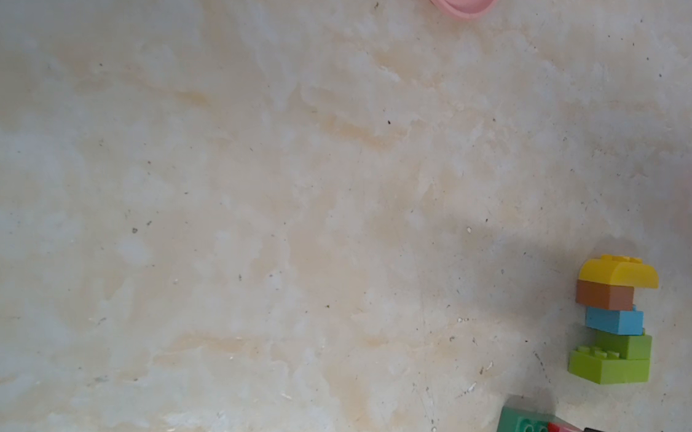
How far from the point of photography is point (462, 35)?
0.296m

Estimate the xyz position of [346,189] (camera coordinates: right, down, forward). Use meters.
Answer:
(0.002, -0.015, 0.268)

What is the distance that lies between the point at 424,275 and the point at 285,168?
0.119 m

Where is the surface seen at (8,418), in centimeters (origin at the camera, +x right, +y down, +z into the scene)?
(-16.4, 9.3, 20.9)

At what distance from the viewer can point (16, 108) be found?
20.9 cm

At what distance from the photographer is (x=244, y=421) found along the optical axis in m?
0.247

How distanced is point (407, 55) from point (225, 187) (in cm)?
14.6

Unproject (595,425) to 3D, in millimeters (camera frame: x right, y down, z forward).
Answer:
(229, 180, 355)

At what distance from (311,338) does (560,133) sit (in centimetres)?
25.2

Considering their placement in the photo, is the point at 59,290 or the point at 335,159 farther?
the point at 335,159

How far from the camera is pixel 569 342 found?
341 millimetres

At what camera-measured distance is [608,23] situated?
349 mm

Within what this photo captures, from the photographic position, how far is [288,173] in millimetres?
255

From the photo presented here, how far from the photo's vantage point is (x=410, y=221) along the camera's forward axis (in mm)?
284

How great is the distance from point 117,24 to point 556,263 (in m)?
0.338

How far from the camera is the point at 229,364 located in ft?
0.800

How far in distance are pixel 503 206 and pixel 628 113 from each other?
163 millimetres

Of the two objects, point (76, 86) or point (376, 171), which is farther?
point (376, 171)

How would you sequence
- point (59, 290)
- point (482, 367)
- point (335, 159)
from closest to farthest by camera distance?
point (59, 290) < point (335, 159) < point (482, 367)

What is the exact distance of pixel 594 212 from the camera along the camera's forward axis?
1.141 ft

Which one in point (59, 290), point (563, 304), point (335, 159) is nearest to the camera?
point (59, 290)

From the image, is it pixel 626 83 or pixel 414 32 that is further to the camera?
pixel 626 83

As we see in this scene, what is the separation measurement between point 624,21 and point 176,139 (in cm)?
37.9
